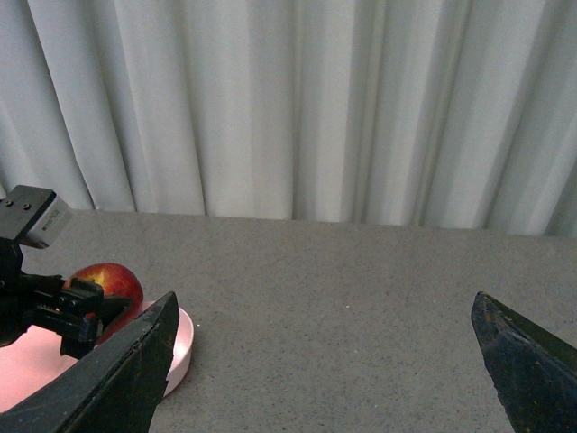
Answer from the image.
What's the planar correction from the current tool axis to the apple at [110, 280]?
18.8 centimeters left, 16.1 centimeters down.
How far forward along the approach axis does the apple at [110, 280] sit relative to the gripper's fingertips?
About 20.4 centimeters.
